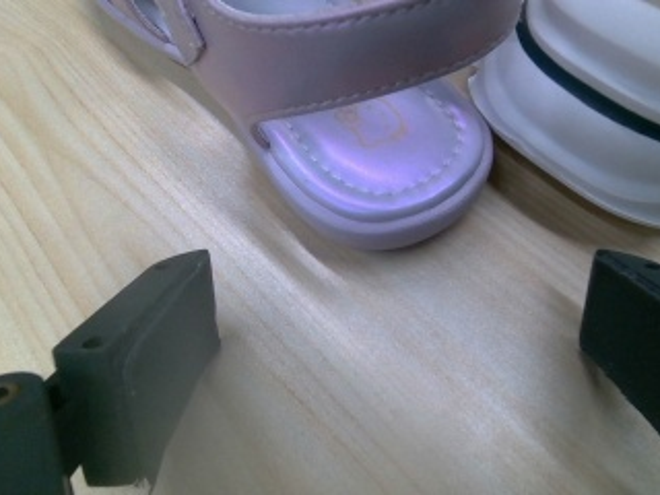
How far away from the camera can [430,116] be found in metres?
0.112

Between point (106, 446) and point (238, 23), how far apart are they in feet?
0.214

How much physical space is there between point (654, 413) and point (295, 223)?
0.085 m

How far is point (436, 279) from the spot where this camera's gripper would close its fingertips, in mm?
11

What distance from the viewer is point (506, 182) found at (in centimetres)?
11.9

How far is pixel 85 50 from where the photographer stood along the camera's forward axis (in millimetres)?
155

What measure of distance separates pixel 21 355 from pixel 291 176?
0.074m

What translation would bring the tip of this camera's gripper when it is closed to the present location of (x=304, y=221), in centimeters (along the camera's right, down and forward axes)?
(-2.2, -1.3, 0.5)

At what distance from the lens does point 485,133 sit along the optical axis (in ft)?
0.366

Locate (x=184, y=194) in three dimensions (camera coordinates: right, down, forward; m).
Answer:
(-0.039, -0.014, 0.124)

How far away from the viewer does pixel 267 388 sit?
0.098m

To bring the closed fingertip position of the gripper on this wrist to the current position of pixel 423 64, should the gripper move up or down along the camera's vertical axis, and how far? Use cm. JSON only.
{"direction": "up", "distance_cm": 3.6}

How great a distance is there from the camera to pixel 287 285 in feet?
0.358

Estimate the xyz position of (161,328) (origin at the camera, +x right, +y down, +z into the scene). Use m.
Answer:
(-0.025, 0.012, 0.069)

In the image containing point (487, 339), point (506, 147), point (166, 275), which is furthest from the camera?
point (506, 147)

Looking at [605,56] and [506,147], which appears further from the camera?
[506,147]

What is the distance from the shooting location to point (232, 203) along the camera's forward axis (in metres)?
0.122

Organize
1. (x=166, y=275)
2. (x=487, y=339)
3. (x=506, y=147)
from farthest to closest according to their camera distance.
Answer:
(x=506, y=147) > (x=487, y=339) > (x=166, y=275)

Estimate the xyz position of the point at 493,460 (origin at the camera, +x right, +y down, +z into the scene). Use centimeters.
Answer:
(3.3, 4.3, 8.8)

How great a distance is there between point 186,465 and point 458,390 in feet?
0.191

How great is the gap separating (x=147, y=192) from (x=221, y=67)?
55mm

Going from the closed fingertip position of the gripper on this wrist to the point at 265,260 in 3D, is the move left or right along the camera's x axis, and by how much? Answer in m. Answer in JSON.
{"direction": "left", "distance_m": 0.032}

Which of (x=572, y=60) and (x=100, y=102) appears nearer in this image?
(x=572, y=60)

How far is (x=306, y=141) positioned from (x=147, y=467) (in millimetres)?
76

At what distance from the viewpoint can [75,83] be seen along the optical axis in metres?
0.147

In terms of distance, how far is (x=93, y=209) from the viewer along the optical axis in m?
0.124

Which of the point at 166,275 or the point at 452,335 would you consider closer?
the point at 166,275
